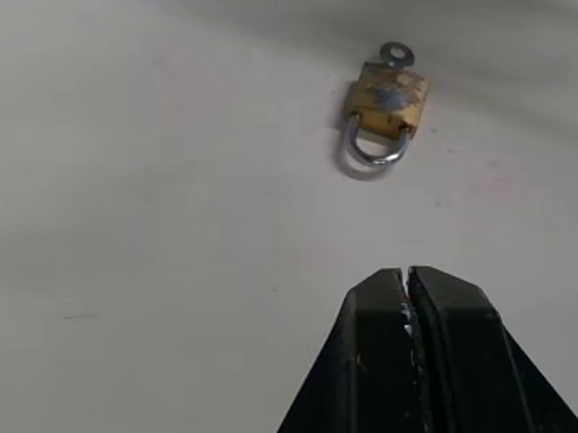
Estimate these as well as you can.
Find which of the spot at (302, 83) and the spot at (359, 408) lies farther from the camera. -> the spot at (302, 83)
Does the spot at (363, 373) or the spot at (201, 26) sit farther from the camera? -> the spot at (201, 26)
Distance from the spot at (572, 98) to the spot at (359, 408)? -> 0.196 metres
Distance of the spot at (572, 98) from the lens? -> 0.226 metres
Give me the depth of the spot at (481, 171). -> 0.203 metres
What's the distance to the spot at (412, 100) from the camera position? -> 0.208 metres
